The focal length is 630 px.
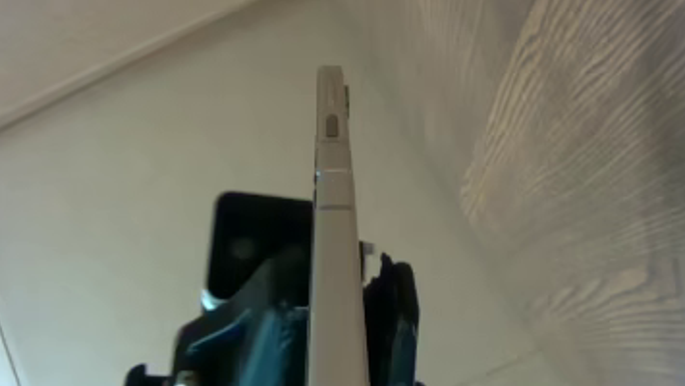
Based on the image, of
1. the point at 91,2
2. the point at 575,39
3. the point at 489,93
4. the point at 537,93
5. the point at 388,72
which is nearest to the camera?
the point at 575,39

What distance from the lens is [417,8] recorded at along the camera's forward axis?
0.563 m

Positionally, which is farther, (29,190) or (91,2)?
(29,190)

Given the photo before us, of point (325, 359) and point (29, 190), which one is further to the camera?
point (29, 190)

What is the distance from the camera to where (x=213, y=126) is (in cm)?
96.1

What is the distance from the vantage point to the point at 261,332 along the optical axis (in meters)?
0.124

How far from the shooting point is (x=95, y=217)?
94.8cm

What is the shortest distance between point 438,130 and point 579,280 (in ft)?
0.868

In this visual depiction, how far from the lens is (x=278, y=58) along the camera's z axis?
97.7 cm

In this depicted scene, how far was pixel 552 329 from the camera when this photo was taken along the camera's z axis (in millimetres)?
681

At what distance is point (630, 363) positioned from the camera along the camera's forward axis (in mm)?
491

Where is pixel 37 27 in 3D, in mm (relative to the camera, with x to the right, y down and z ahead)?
(-355, -192, 750)

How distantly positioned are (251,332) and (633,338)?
41.3 cm

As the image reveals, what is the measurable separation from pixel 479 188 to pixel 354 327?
60.6 centimetres

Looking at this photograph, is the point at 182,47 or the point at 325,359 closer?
the point at 325,359

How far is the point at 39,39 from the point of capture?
769 millimetres

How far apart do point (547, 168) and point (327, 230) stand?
1.250 feet

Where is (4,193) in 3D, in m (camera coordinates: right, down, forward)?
(-0.518, 0.003, 0.972)

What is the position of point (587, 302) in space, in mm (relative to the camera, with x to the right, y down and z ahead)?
(209, 93, 522)

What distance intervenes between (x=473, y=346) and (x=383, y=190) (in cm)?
25.1

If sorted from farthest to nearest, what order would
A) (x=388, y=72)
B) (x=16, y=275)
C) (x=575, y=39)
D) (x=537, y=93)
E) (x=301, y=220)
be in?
(x=16, y=275) > (x=388, y=72) > (x=537, y=93) > (x=575, y=39) > (x=301, y=220)

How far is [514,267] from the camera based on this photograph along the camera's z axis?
27.99 inches

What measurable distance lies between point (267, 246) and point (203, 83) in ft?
2.615
